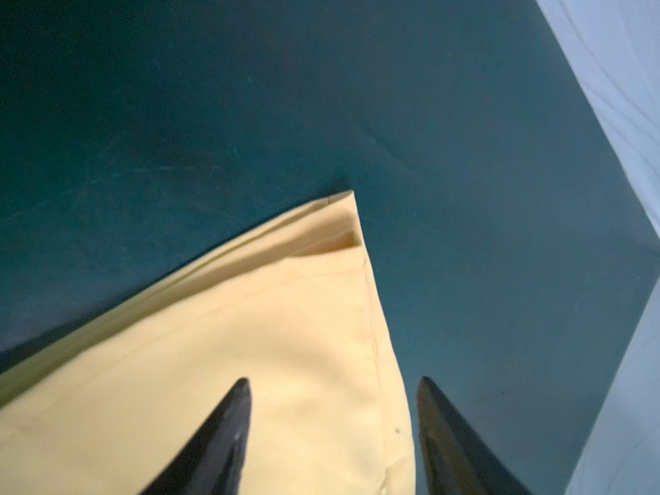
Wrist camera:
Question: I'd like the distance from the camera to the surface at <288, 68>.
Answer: about 5.8 inches

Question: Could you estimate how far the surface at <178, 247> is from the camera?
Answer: about 5.6 inches

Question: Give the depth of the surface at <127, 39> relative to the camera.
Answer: about 4.6 inches

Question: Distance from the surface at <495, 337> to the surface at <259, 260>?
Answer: about 10.8 inches

